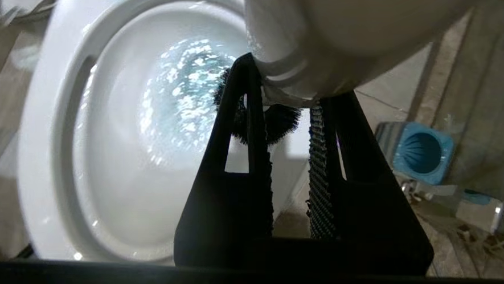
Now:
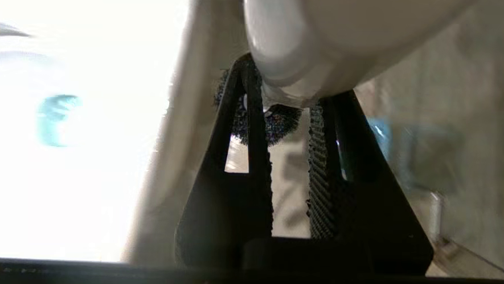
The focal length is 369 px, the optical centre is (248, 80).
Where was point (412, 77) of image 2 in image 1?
[465, 107]
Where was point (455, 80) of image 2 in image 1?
[499, 118]
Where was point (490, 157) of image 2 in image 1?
out of view
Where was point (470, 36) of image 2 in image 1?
out of view
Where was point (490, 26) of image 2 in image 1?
out of view
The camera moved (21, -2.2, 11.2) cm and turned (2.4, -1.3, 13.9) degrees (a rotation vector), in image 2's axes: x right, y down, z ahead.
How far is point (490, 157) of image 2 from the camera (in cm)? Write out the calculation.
In image 1: out of view, so can't triangulate
Depth by eye: about 72.5 cm
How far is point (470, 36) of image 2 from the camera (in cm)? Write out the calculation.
In image 1: out of view, so can't triangulate
Depth by eye: about 76.5 cm
